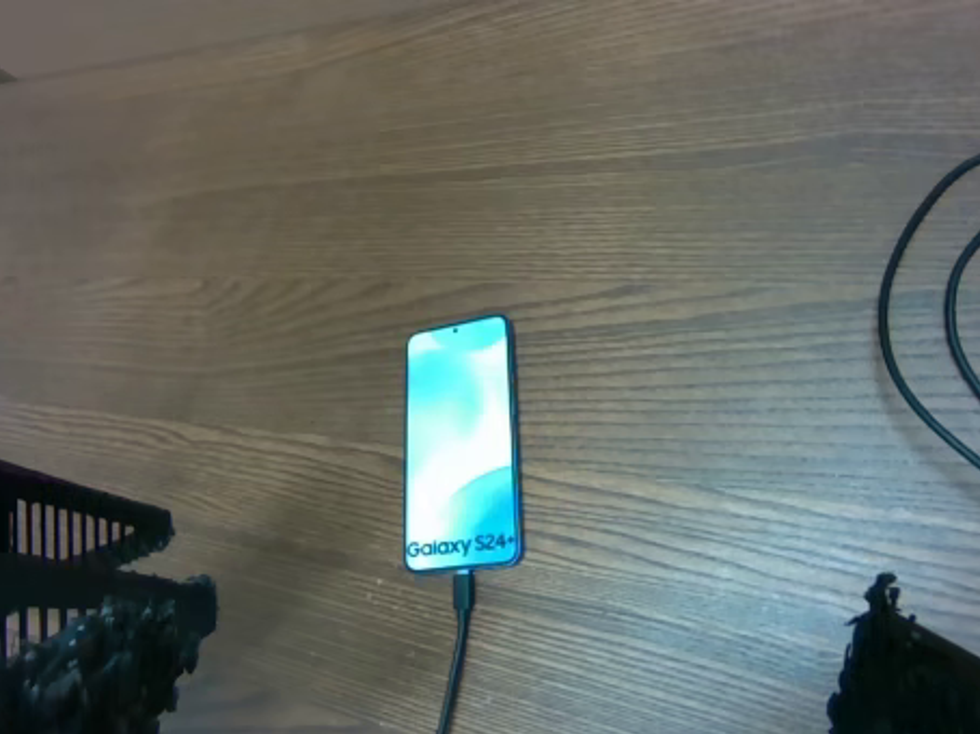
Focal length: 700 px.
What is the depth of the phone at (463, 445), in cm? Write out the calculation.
Real size ≈ 15.7 cm
Edge pixels: (463, 322), (463, 568)
Size in pixels = 568 - 322 = 246 px
Distance from the camera = focal length * real size / size in pixels = 700 * 15.7 / 246 = 44.7 cm
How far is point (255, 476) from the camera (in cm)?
49.7
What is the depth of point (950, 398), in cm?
35.0
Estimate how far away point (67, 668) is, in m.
0.073
